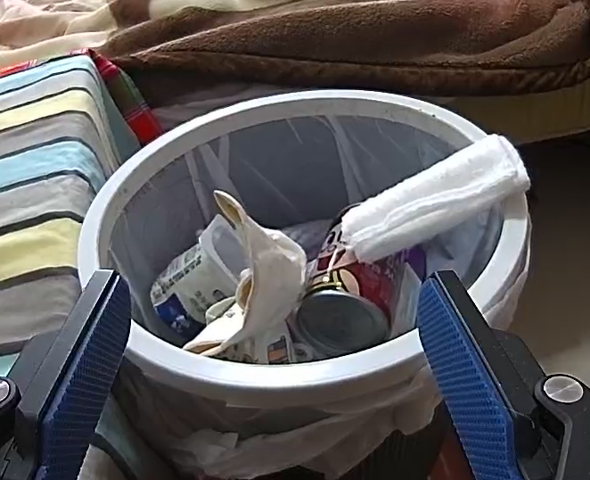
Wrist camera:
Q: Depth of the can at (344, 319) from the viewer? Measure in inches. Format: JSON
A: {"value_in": 11.2}
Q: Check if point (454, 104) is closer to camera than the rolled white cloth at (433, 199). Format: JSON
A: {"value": false}
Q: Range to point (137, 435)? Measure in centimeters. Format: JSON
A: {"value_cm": 25.0}
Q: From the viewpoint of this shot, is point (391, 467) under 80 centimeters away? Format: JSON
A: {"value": true}
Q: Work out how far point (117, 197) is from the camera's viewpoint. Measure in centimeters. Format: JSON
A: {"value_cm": 31.3}
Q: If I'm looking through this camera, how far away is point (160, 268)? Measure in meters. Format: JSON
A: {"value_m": 0.345}
